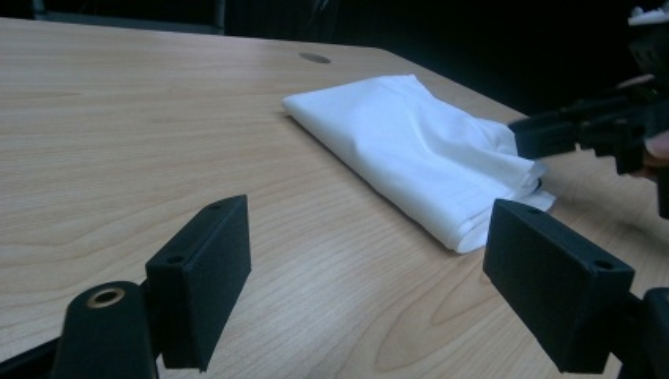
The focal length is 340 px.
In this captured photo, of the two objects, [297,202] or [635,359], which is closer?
[635,359]

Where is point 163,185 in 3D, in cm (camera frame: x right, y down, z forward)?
(-9.7, -0.2, 19.4)

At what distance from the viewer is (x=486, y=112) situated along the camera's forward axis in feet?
1.629

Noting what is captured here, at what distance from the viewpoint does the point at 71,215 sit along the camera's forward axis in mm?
161

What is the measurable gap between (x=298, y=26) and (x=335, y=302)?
5.581 feet

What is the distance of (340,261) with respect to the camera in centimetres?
17.8

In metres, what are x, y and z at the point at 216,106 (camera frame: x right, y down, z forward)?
(-0.101, -0.072, 0.295)

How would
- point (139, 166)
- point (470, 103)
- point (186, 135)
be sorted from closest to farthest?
point (139, 166), point (186, 135), point (470, 103)

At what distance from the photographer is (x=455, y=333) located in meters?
0.158

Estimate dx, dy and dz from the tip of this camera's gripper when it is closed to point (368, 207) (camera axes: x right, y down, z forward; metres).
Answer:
(0.012, 0.005, 0.112)

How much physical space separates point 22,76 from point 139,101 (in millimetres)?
84

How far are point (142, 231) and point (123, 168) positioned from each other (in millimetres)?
56

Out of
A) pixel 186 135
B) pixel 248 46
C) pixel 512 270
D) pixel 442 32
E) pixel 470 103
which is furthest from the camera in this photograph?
pixel 442 32

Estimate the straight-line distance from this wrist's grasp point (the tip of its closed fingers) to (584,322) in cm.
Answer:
6.3

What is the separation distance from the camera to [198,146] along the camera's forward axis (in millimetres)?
237

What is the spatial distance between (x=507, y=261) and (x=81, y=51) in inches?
15.78

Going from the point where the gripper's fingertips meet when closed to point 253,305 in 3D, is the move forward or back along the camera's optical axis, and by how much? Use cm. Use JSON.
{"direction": "forward", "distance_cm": 3.2}

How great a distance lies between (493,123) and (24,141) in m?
0.350

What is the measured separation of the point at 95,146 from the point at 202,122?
3.03 inches

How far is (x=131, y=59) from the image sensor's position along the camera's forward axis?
0.338 m

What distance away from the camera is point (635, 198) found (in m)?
0.357

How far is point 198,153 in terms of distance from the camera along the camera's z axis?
0.229 meters

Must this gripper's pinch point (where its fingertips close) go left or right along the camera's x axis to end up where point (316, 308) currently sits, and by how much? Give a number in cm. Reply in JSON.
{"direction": "left", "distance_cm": 1.8}

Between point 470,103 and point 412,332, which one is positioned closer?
point 412,332

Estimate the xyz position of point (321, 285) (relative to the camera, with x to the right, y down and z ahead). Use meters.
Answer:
(-0.006, 0.045, 0.163)

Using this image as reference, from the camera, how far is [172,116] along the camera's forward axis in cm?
26.4

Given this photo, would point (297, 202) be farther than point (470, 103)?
No
